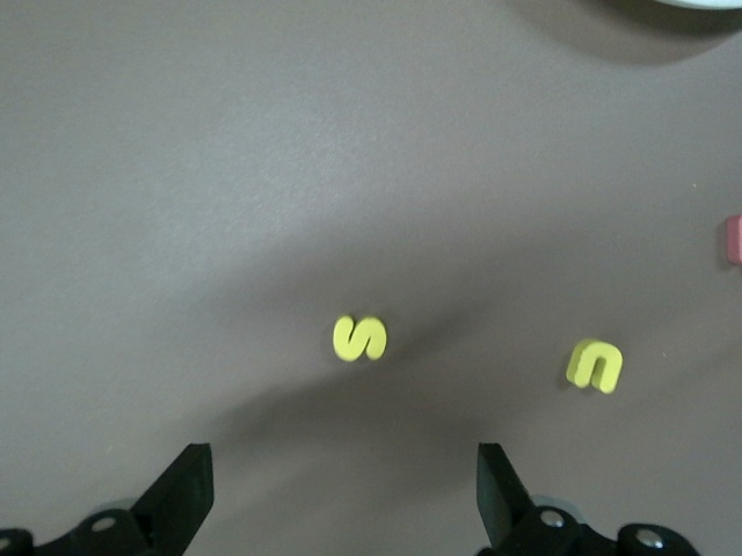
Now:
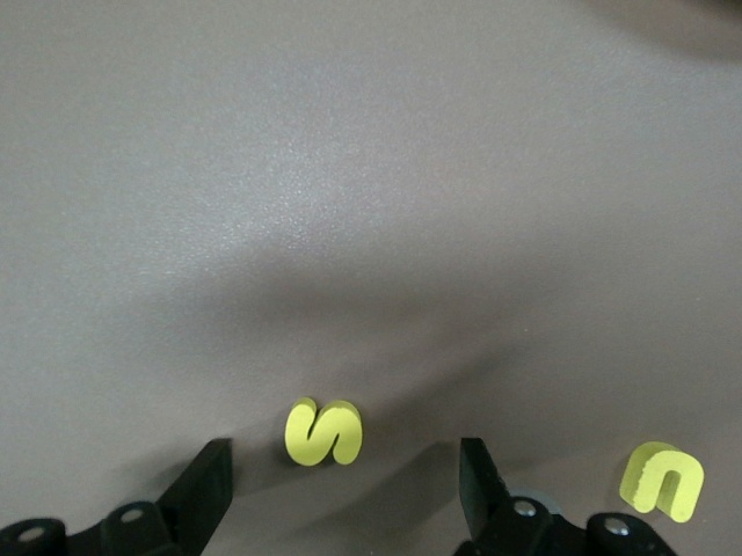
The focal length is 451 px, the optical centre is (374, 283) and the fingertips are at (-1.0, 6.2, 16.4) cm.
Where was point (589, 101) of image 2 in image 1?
[538, 97]
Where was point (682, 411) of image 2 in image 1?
[608, 316]
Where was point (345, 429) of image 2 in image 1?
[374, 333]
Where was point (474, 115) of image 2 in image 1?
[457, 110]
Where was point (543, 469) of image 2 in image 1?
[513, 361]
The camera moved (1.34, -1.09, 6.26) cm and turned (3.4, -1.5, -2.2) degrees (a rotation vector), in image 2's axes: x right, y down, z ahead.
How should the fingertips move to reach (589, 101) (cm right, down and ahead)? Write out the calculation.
Match in image 1: (538, 97)
Lens distortion: small
Corrected for the turn = (538, 97) rotated by (-3.4, 1.5, 2.2) degrees = (554, 132)
Disparity in x = 554 - 589 = -35 px
Pixels from centre = 554 - 374 = 180 px
Depth = (focal length * move right - pixels from centre * move ahead) / disparity = (451 * 1.34 - 180 * 6.26) / (-35) = (604.34 - 1126.8) / (-35) = -522.46 / (-35) = 14.9 cm
Right of the camera = (x - centre x) * depth / focal length = (589 - 374) * 14.9 / 451 = 7.1 cm
Down from the camera = (y - centre y) * depth / focal length = (101 - 283) * 14.9 / 451 = -6.0 cm
From the fingertips = (right, down, depth) - fingertips = (7.1, -6.0, 14.9) - (-1.0, 6.2, 16.4) = (8.1, -12.2, -1.5) cm
Would the fingertips close on that exact spot? no
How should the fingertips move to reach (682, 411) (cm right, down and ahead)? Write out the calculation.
Match in image 1: (608, 316)
Lens distortion: small
Corrected for the turn = (608, 316) rotated by (-3.4, 1.5, 2.2) degrees = (623, 353)
Disparity in x = 623 - 682 = -59 px
Pixels from centre = 623 - 374 = 249 px
Depth = (focal length * move right - pixels from centre * move ahead) / disparity = (451 * 1.34 - 249 * 6.26) / (-59) = (604.34 - 1558.74) / (-59) = -954.4 / (-59) = 16.2 cm
Right of the camera ≈ 11.2 cm
Down from the camera ≈ 4.7 cm
From the fingertips = (right, down, depth) - fingertips = (11.2, 4.7, 16.2) - (-1.0, 6.2, 16.4) = (12.2, -1.5, -0.2) cm
Would the fingertips close on that exact spot? no
